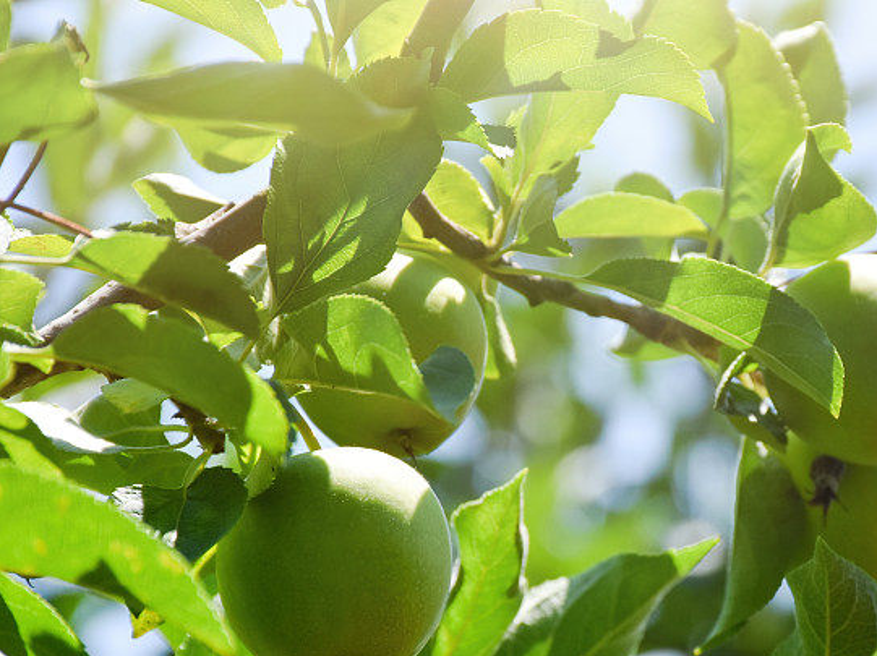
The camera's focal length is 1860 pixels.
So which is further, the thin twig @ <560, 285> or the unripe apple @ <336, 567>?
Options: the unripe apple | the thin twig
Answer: the thin twig
